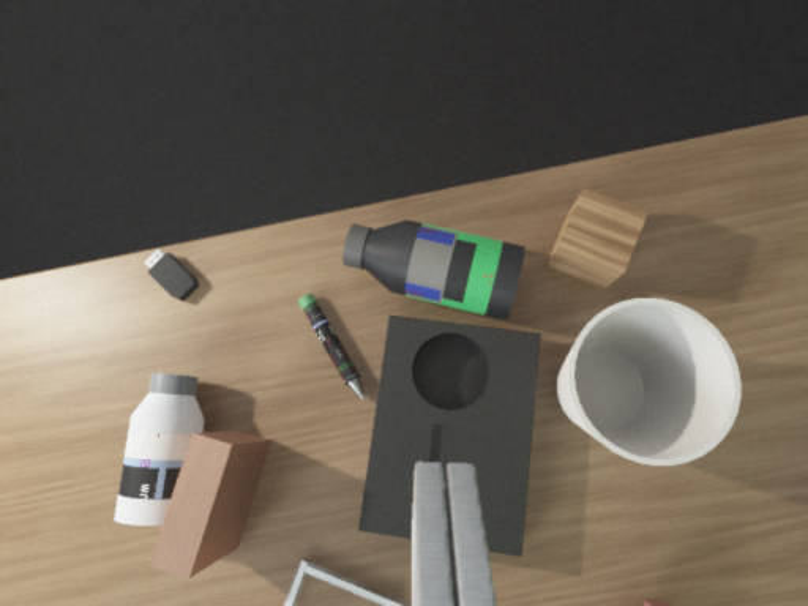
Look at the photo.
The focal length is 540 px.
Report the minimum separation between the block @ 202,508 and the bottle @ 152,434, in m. 0.007
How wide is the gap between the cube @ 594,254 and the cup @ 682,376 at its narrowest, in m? 0.035
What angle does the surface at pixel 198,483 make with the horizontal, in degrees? 0
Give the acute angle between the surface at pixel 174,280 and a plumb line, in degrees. 90
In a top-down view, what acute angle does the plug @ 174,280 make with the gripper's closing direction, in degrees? 41
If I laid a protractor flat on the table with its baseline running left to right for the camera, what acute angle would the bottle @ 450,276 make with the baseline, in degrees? 15
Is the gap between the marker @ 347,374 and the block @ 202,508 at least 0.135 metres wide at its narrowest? no
